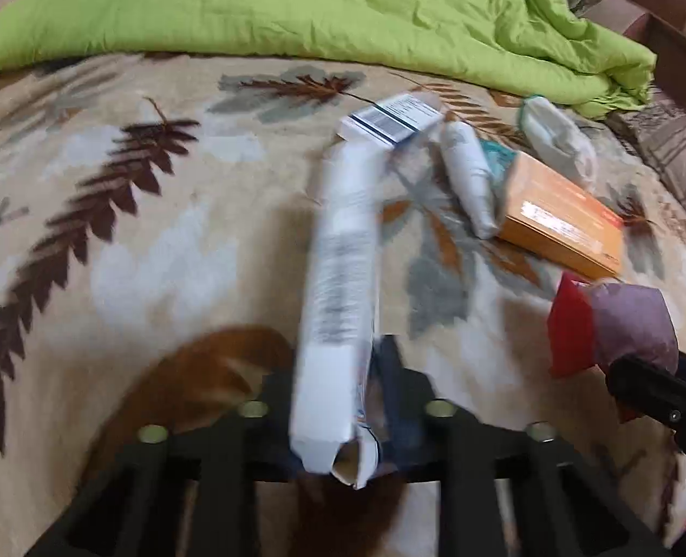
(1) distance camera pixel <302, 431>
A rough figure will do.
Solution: 3 inches
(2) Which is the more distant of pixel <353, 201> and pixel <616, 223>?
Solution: pixel <616, 223>
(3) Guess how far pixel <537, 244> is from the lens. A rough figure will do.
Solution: 7 inches
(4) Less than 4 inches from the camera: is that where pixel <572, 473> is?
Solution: yes
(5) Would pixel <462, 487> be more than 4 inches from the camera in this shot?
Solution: no
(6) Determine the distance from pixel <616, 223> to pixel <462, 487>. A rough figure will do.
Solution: 9 inches
